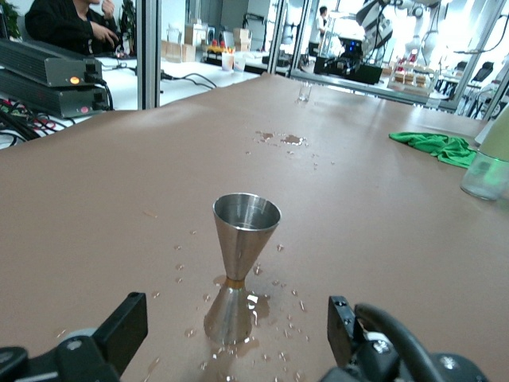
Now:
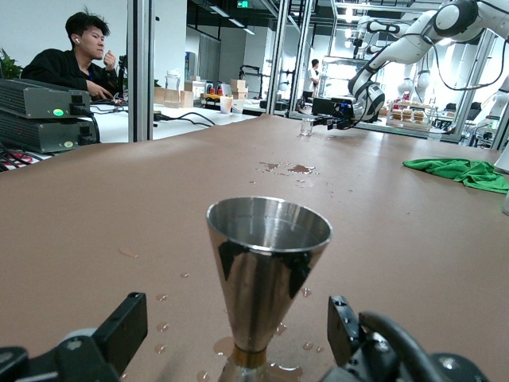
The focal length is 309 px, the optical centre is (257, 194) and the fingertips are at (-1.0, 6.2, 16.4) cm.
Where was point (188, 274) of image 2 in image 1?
[195, 231]
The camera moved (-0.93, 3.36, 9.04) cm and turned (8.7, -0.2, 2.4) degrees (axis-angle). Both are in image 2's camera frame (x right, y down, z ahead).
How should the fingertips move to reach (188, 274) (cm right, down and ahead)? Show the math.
Match in image 1: (195, 231)
Lens distortion: small
Corrected for the turn = (195, 231) rotated by (-8.7, 0.2, -2.4) degrees = (197, 282)
Disparity in x = 197 − 188 = 9 px, too small to triangulate
Estimated depth ≈ 27.0 cm
Right of the camera = (x − centre x) × depth / focal length = (188 − 257) × 27.0 / 309 = -6.0 cm
Down from the camera = (y − centre y) × depth / focal length = (274 − 194) × 27.0 / 309 = 7.0 cm
From the fingertips = (right, down, depth) − fingertips = (-6.0, 7.0, 27.0) − (-1.0, 6.2, 16.4) = (-5.0, 0.8, 10.6) cm
Between the fingers? no
